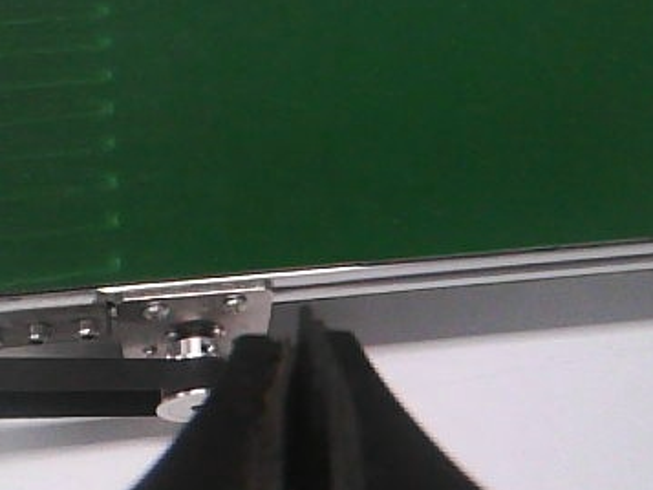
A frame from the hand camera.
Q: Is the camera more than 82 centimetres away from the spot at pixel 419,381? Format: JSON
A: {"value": false}
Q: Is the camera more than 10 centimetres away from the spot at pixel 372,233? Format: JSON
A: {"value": true}
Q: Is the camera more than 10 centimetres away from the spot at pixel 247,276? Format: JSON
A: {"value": true}
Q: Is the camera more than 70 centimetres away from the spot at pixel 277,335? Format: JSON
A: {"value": false}
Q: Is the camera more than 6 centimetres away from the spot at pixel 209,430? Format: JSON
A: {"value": true}
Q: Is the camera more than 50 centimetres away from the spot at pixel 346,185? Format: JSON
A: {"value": false}
